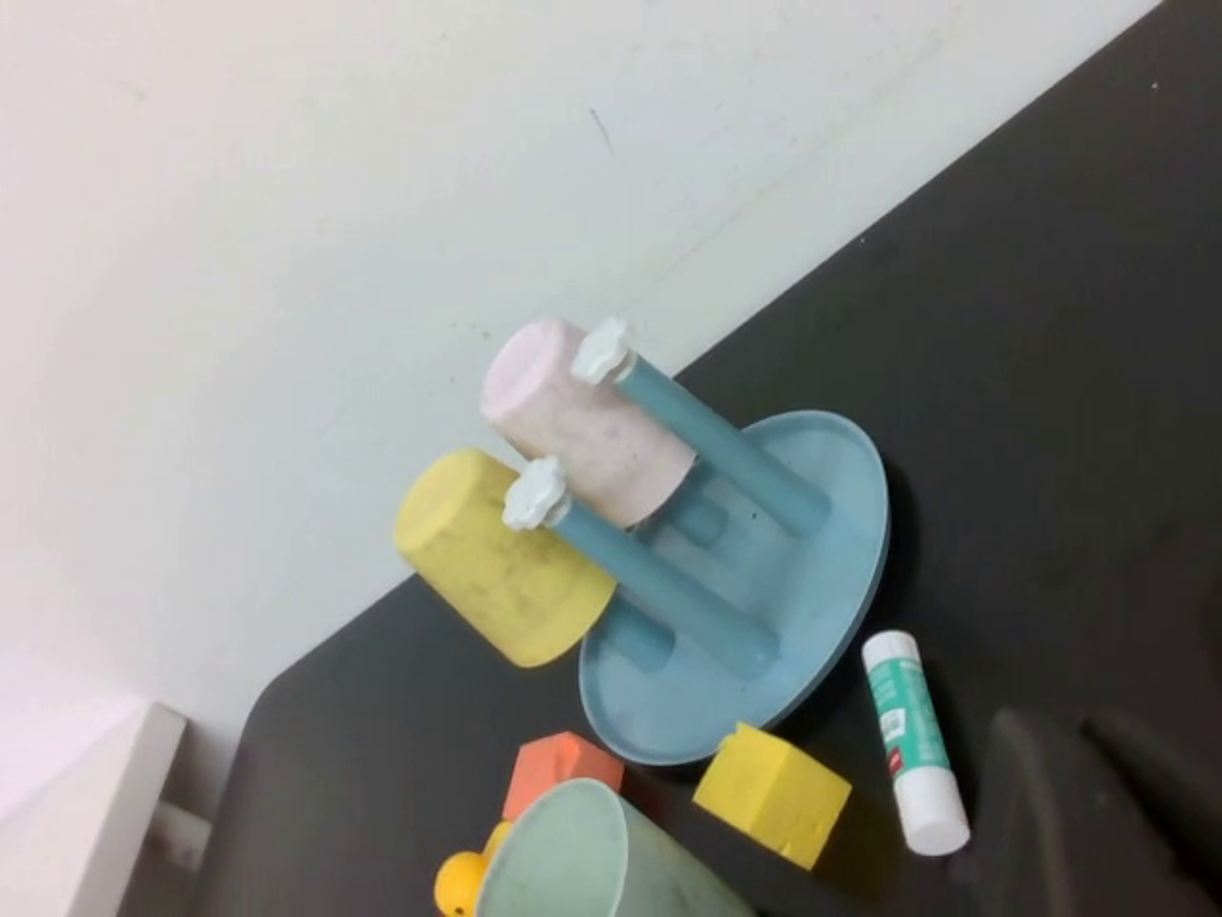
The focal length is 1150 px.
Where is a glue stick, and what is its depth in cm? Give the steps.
Pixel: (911, 738)
Opposite edges: (884, 752), (941, 736)
Size in the image = √((941 − 884)² + (752 − 736)²) = 59 px
True size ≈ 1.7 cm
Distance from the camera = focal length × true size / size in the image = 1150 × 1.7 / 59 = 33.1 cm
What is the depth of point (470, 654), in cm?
58.3
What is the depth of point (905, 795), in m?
0.33
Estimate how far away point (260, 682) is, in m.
0.75
